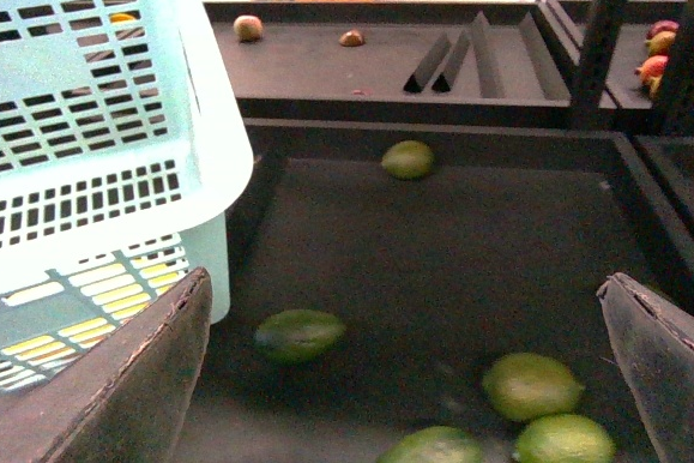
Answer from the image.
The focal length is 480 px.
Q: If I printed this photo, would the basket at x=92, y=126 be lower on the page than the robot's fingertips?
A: no
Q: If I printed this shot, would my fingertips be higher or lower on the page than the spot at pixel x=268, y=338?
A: higher
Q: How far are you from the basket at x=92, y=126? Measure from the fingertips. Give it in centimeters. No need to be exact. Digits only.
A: 42
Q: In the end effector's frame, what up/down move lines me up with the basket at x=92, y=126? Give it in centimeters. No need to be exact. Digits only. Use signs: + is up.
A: -10
